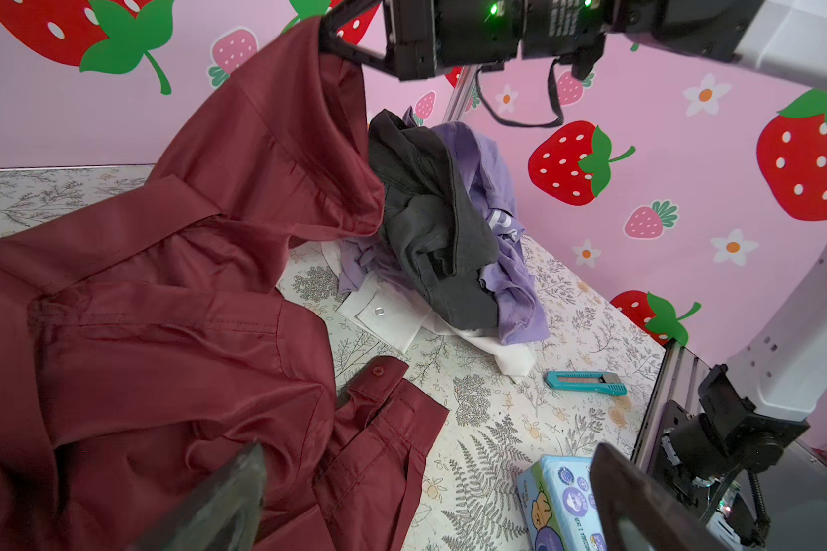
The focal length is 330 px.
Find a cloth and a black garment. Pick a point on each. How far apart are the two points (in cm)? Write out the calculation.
Cloth: pixel (485, 174), depth ~ 43.2 cm
Black garment: pixel (435, 232), depth ~ 38.5 cm
Difference across the image ~ 10.0 cm
Depth difference = 43.2 - 38.5 = 4.7 cm
Straight-line distance = sqrt(difference across the image**2 + depth difference**2) = sqrt(10.0**2 + 4.7**2) = 11.0 cm
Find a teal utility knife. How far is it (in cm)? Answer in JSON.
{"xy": [600, 382], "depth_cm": 49.3}
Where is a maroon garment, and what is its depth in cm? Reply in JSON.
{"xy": [142, 361], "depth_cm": 22.1}
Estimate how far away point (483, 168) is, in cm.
42.8
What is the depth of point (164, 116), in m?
0.473
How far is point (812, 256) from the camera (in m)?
0.518
